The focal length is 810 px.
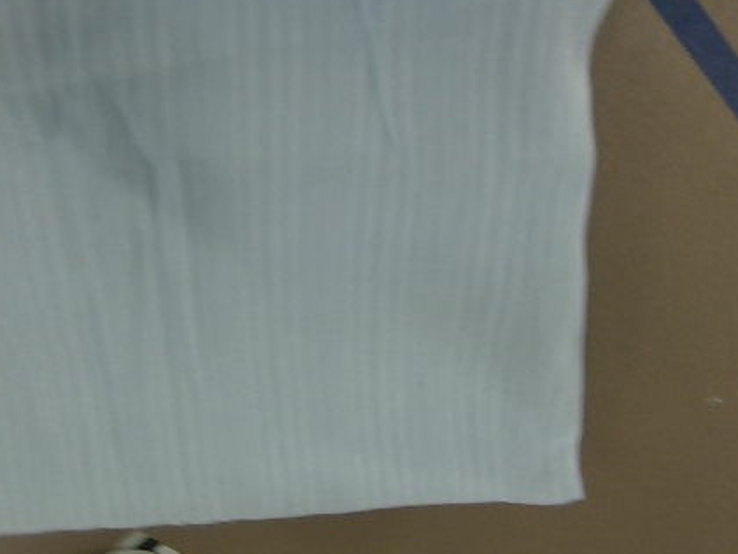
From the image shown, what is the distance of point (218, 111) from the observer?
21.2 cm

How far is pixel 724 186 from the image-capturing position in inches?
9.74

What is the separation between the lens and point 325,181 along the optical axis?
22.5 centimetres

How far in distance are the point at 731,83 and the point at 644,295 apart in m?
0.069

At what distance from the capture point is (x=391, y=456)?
0.275m

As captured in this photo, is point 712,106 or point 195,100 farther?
point 712,106

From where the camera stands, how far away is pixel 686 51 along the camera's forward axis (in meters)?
0.226

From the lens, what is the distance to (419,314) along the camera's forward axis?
0.823ft

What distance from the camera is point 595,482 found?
0.296 metres

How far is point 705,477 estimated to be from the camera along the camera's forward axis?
29.9cm

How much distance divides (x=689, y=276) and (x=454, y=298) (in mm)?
75

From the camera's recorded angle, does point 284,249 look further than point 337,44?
Yes

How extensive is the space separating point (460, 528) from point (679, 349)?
0.324ft

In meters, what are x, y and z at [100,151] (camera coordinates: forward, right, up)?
(0.216, -0.073, 0.034)

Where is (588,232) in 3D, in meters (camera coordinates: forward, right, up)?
(0.250, 0.066, 0.014)

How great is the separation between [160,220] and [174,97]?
1.43 inches

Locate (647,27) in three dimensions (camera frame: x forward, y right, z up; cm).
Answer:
(22.0, 7.5, 6.8)

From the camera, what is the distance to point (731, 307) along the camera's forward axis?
268 mm

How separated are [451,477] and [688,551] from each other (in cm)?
10.2
